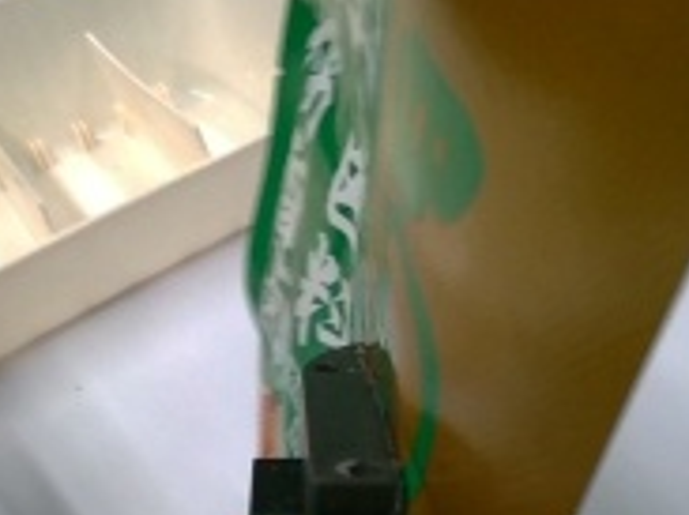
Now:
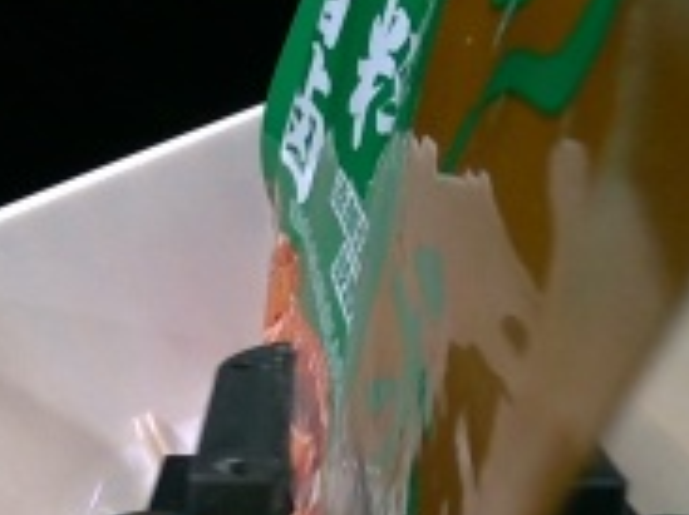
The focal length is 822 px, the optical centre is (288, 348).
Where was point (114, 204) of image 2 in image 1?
out of view
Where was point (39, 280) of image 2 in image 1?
out of view
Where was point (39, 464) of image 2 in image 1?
out of view
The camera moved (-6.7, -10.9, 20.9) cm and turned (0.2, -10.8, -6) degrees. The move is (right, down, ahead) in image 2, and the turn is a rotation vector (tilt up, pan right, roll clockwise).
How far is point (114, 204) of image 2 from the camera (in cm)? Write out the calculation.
In image 1: out of view, so can't triangulate
Depth by eye ≈ 19.3 cm
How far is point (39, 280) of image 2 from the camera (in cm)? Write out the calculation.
In image 1: out of view, so can't triangulate
Depth by eye ≈ 19.8 cm
